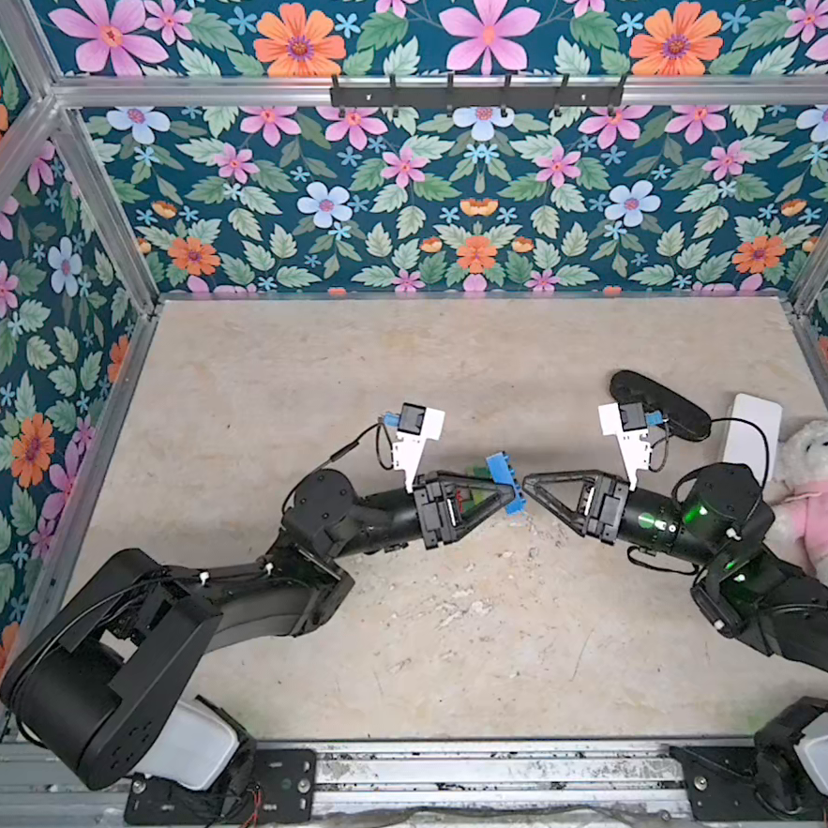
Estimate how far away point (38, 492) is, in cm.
96.2
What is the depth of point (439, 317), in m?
1.195
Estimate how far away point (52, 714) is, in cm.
43.5
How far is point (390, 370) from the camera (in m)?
1.130
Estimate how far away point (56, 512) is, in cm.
100.7
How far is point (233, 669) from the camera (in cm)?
84.4
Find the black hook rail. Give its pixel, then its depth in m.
(395, 97), 0.937 m
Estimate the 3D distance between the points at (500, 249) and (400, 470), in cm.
57.3
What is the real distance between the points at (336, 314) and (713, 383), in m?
0.641
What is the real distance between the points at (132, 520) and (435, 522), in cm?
51.1
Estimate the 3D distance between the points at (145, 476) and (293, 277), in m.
0.429
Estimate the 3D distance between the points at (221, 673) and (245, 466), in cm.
28.7
